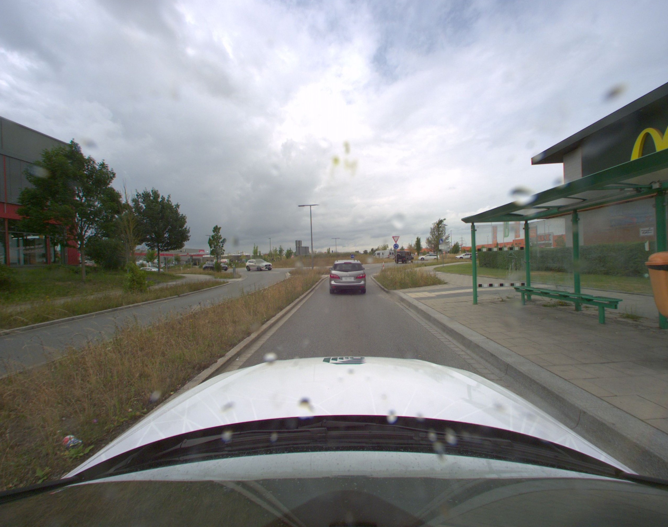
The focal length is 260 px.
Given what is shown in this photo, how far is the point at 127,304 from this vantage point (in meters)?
11.3

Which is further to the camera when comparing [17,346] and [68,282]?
[68,282]

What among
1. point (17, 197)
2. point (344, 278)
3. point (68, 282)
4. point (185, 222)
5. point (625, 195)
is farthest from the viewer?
point (185, 222)

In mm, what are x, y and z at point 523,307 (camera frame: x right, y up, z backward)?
(4680, -1067, -6183)

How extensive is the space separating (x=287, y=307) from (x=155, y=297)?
332 inches

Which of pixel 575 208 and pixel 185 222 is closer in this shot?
pixel 575 208

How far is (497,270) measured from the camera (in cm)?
1750

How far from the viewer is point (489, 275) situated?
14.2m

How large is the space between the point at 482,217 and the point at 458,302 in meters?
2.55

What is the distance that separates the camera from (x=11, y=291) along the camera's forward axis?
13780 millimetres

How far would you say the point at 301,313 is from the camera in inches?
305

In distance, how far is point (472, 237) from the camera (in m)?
7.08

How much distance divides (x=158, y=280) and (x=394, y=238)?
2233 centimetres

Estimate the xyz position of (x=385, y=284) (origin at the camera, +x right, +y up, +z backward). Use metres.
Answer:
(2.69, -1.06, -13.13)

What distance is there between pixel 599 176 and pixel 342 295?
9.14 m

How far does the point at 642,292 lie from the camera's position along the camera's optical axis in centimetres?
671

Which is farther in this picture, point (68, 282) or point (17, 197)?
point (17, 197)

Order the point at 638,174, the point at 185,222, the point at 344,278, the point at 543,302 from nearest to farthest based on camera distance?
the point at 638,174 < the point at 543,302 < the point at 344,278 < the point at 185,222

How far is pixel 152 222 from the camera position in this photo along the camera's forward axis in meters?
23.1

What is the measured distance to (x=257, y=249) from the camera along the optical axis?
261 ft

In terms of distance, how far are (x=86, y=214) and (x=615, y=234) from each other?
79.0 feet

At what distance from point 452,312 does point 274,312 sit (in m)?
4.62

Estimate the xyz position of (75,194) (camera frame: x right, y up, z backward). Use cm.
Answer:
(-1777, 471, -1802)
